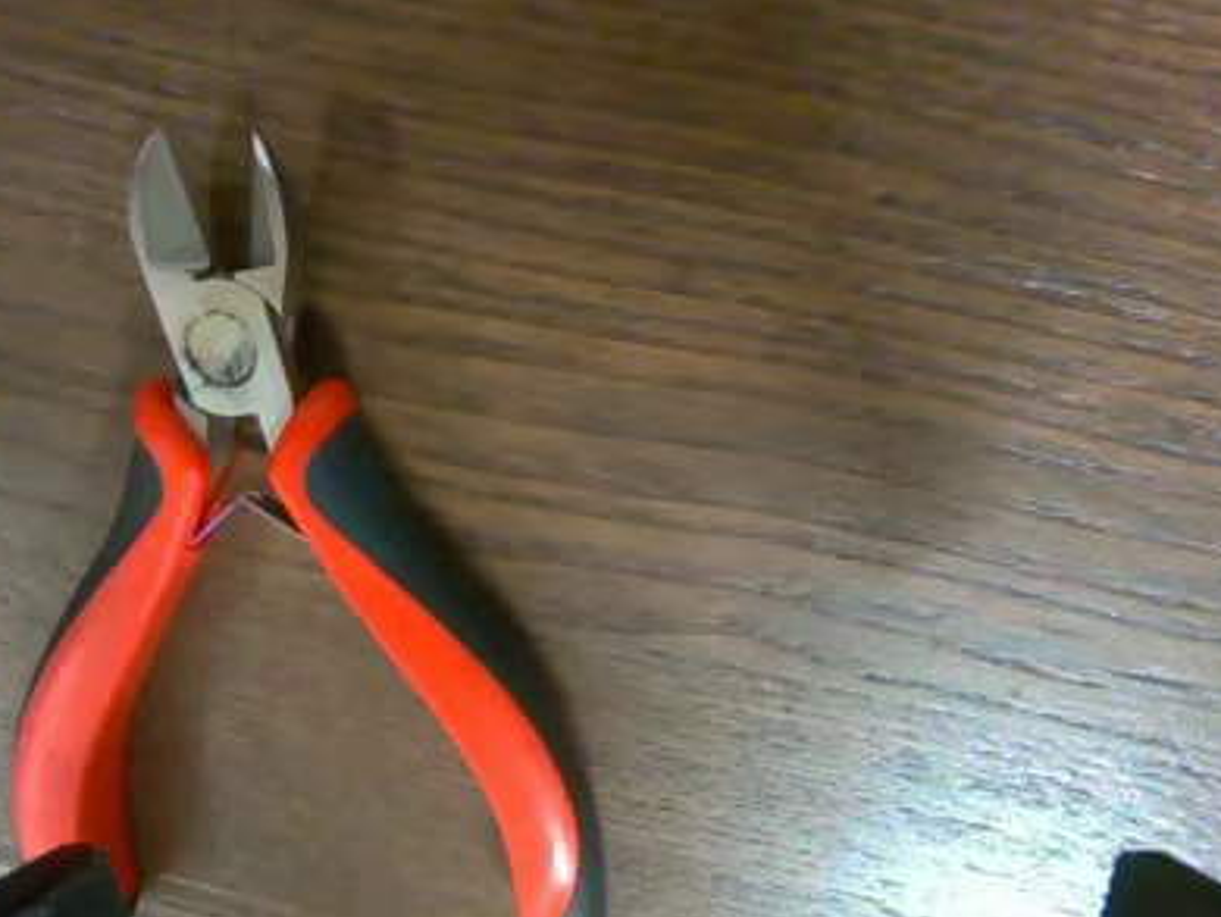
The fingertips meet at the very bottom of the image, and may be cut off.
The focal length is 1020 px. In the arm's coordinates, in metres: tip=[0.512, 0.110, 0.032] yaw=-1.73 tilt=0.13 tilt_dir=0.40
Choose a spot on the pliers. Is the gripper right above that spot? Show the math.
Pliers: at (439, 624)
Going straight down, the gripper lands at: (623, 703)
Error right in the picture ≈ -0.022 m
Error up in the picture ≈ 0.014 m
Picture right, in the arm's axes = (cos(yaw), sin(yaw)) = (cos(-1.73), sin(-1.73)) = (-0.159, -0.987)
Picture up, in the arm's axes = (-sin(yaw), cos(yaw)) = (0.987, -0.159)
Move = error right * picture right + error up * picture up = -0.022 * (-0.159, -0.987) + 0.014 * (0.987, -0.159) = (0.017, 0.019) m
Target = tip + move = (0.512, 0.110) + (0.017, 0.019) = (0.529, 0.129) m
Distance to move = sqrt(0.017^2 + 0.019^2) = 0.025 m
Lined up (within 0.02 m)? 0.025 >= 0.02, so no
